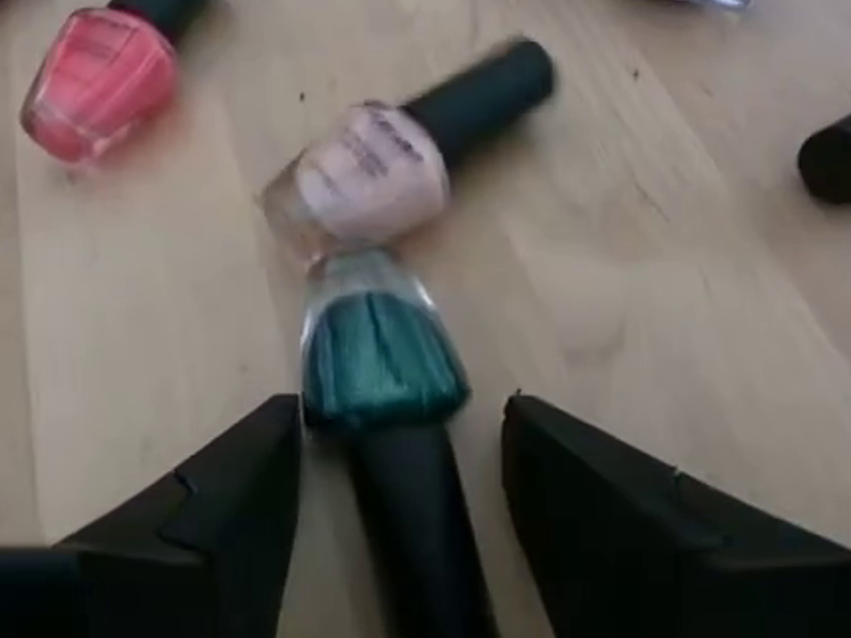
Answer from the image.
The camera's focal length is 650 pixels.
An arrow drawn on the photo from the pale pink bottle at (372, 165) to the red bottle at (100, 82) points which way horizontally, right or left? left
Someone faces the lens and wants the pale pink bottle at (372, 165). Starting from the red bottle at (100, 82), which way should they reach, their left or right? left
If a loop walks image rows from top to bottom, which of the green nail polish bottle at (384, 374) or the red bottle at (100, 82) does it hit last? the green nail polish bottle
